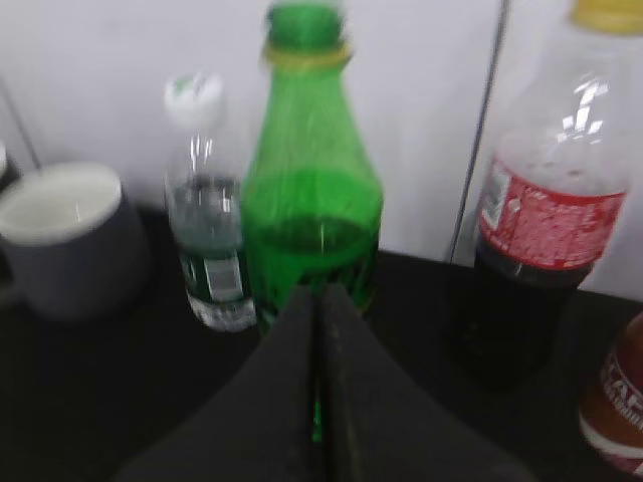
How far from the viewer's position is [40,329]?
31.5cm

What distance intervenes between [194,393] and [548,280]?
0.196 meters

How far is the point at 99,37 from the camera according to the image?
34.6 centimetres

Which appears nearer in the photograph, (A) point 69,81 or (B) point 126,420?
(B) point 126,420

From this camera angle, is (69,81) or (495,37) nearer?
(495,37)

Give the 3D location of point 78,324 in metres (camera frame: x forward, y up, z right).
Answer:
(0.318, -0.065, -0.157)

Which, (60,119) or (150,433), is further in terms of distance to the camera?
(60,119)

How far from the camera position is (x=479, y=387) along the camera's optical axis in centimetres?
28.2

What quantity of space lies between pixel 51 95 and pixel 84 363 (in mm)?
221

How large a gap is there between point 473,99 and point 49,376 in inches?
11.89

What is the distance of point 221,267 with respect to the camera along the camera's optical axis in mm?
280

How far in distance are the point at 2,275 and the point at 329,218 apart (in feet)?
0.919

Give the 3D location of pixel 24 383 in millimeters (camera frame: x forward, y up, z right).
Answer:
(285, -92, -172)

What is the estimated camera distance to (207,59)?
1.100 ft

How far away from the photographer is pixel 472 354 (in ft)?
0.977

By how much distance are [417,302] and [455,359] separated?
48mm

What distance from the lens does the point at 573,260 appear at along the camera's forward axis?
218 mm

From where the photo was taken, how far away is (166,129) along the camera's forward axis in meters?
0.386

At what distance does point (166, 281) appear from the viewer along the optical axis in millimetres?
346

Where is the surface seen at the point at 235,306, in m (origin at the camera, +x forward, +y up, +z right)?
(0.299, -0.051, -0.053)

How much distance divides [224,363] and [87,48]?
24.3cm
